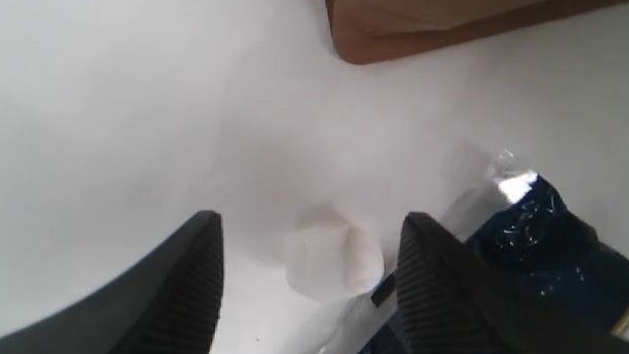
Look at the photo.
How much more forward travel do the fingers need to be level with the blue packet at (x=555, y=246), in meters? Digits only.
0.012
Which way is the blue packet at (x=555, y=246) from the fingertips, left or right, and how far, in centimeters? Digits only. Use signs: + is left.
-6.3
